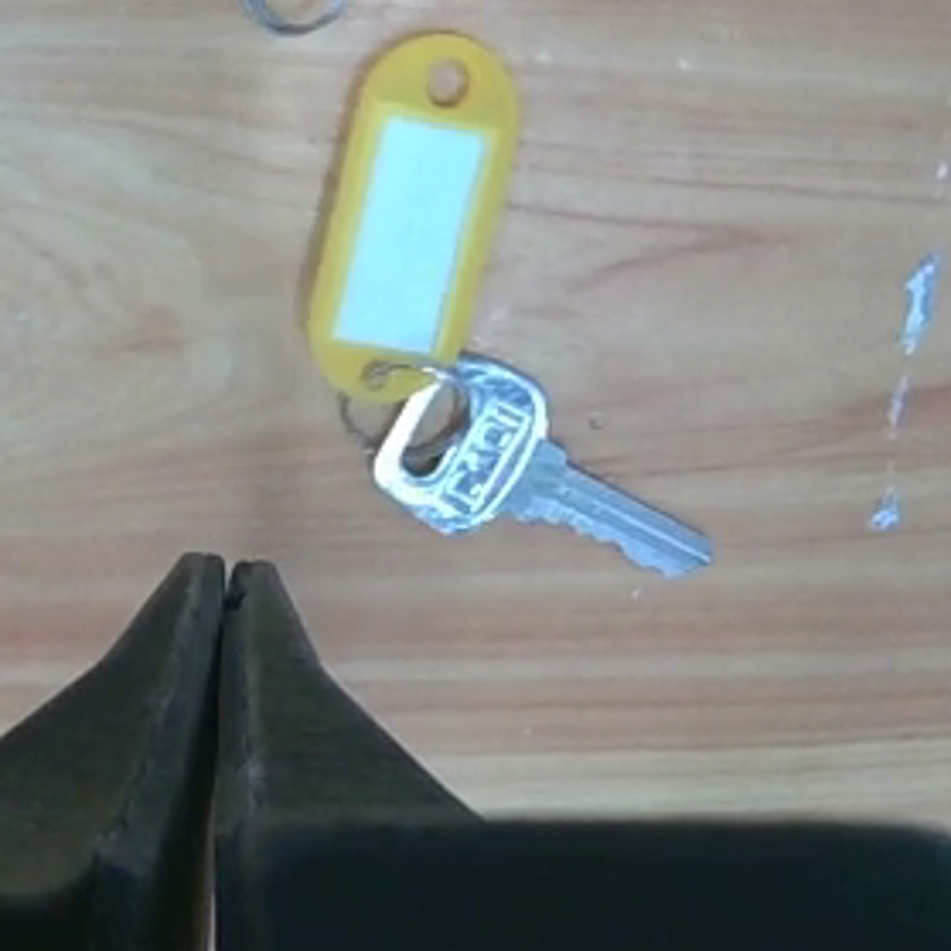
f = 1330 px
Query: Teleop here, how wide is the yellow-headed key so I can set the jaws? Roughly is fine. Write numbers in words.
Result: Twenty-one millimetres.
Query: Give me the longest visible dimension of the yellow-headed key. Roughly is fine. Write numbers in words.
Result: Forty-nine millimetres.
